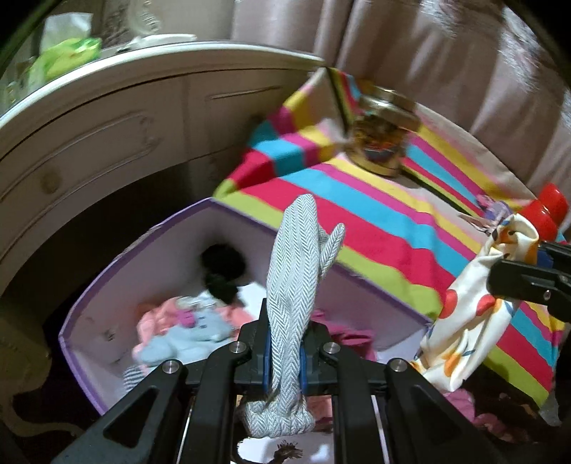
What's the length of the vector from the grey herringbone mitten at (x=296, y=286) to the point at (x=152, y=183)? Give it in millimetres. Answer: approx. 317 millimetres
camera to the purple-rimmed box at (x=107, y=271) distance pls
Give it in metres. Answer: approx. 0.162 metres
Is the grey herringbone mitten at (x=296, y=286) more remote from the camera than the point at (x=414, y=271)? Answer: no
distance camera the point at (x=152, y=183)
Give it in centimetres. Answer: approx. 30.1 centimetres
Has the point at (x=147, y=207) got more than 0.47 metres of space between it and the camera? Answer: no
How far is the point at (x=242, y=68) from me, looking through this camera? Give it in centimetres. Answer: approx. 27.2 centimetres
